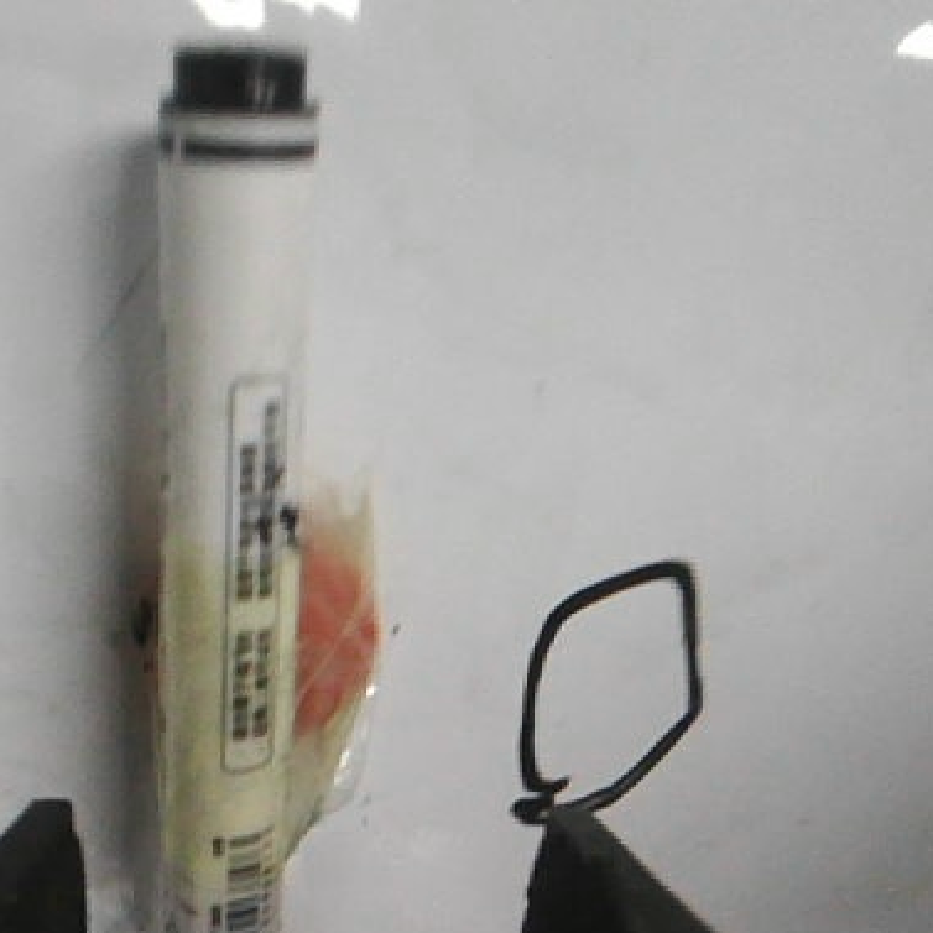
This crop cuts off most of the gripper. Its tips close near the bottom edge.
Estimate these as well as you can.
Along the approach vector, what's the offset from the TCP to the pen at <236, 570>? 0.024 meters
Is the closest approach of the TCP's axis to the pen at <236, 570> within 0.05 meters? yes
